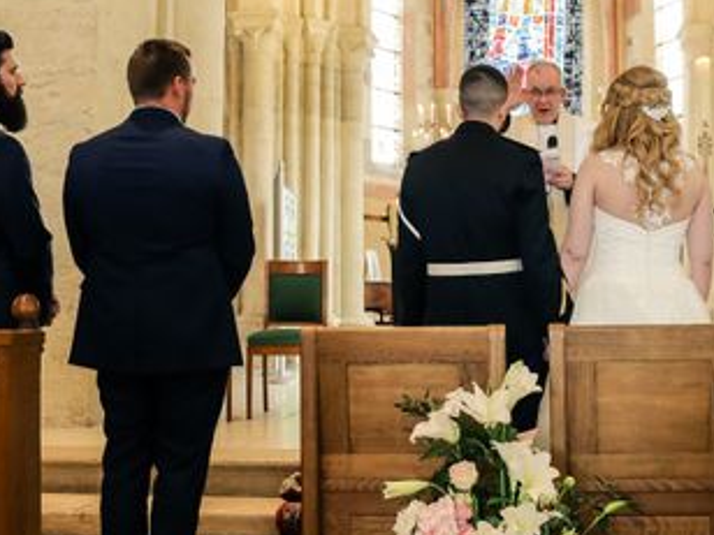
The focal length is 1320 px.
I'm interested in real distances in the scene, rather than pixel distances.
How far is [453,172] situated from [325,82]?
1263 cm

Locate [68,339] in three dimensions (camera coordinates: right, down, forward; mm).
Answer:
(-1600, 402, 7579)

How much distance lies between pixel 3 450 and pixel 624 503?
180 cm

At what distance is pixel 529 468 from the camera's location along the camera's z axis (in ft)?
11.6

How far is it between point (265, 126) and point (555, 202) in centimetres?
984

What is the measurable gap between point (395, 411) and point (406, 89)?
18684 mm

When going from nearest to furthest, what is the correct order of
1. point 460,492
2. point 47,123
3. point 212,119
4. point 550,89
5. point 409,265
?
point 460,492
point 409,265
point 550,89
point 47,123
point 212,119

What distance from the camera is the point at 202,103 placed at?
29.3 ft

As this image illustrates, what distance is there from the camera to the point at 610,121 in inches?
170

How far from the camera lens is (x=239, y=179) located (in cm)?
415

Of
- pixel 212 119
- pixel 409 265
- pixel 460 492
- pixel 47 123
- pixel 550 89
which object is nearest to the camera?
pixel 460 492

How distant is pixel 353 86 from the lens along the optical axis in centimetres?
1734

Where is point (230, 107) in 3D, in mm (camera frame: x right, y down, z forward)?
(-1471, -1883, 15763)

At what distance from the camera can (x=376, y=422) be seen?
13.6ft

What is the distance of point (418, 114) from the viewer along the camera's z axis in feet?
73.1

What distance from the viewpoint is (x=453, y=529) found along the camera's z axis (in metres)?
3.50

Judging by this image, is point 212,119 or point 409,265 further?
point 212,119

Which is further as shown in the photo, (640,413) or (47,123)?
(47,123)

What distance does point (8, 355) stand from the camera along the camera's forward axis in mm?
3926

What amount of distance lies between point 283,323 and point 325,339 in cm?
645

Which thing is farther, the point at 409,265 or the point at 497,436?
the point at 409,265

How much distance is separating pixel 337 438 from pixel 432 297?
0.65 metres

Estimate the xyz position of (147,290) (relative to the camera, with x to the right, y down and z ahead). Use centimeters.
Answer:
(-62, 7, 405)
